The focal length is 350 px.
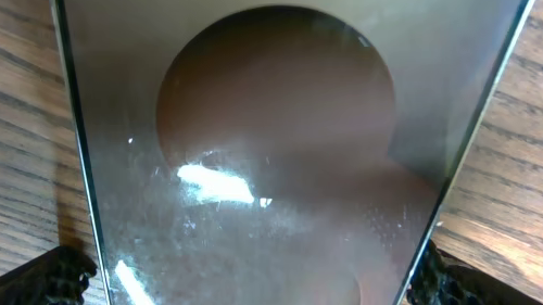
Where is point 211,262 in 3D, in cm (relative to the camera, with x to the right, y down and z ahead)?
(-1.7, 3.0, 9.7)

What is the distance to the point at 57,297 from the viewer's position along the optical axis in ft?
0.274

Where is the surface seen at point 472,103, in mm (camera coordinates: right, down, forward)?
(45, -11, 81)

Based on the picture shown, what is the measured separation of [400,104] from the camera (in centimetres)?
7.8

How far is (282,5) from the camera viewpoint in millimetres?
66

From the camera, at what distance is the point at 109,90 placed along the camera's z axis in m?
0.072

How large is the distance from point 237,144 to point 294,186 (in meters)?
0.018

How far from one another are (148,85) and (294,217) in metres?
0.047

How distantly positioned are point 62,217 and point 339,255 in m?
0.074

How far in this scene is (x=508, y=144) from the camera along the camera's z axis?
0.293 feet

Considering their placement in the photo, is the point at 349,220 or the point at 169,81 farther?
the point at 349,220

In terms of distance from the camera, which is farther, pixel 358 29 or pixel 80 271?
pixel 80 271

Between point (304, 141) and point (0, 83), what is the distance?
67 millimetres

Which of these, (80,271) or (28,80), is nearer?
(28,80)

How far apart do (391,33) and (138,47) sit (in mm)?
50

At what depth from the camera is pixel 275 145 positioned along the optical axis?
0.262 ft

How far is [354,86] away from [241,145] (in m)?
0.028

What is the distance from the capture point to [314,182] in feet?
0.280

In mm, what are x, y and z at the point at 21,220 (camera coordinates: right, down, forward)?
(-66, 18, 89)

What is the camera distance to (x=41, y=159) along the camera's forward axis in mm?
81

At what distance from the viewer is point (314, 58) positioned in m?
0.071
